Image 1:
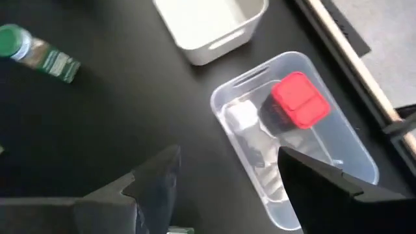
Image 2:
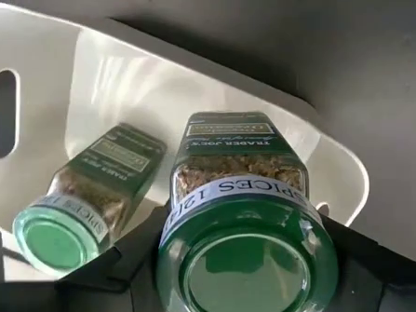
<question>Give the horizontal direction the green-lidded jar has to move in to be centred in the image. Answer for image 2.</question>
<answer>Right</answer>
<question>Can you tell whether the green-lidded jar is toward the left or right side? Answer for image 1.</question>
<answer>Left</answer>
